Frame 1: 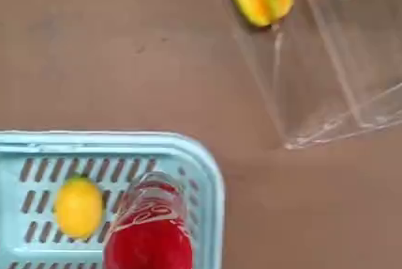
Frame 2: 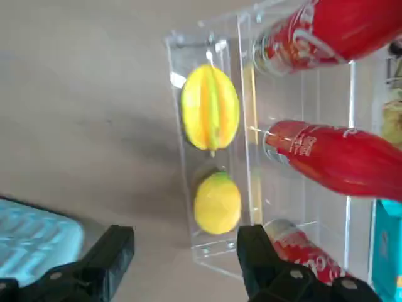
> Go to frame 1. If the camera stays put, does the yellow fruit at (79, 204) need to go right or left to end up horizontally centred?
right
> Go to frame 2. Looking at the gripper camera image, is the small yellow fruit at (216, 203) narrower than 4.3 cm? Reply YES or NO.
NO
